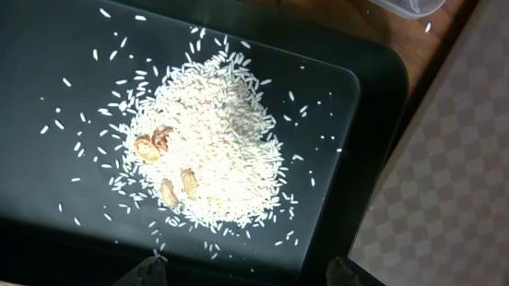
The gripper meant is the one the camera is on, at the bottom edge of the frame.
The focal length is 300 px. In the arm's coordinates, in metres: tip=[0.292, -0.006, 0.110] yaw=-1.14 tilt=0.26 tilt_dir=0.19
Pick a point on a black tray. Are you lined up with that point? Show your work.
Black tray: pixel (22, 244)
Where the gripper would land: (233, 183)
Error right in the picture ≈ -0.146 m
Error up in the picture ≈ -0.044 m
Picture right, in the arm's axes = (cos(yaw), sin(yaw)) = (cos(-1.14), sin(-1.14)) = (0.418, -0.909)
Picture up, in the arm's axes = (-sin(yaw), cos(yaw)) = (0.909, 0.418)
Move = error right × picture right + error up × picture up = -0.146 × (0.418, -0.909) + (-0.044) × (0.909, 0.418) = (-0.101, 0.114) m
New position = tip + move = (0.292, -0.006) + (-0.101, 0.114) = (0.191, 0.108) m
Length of the move = √((-0.101)² + 0.114²) = 0.152 m
Lined up (within 0.02 m)? 0.152 ≥ 0.02, so no
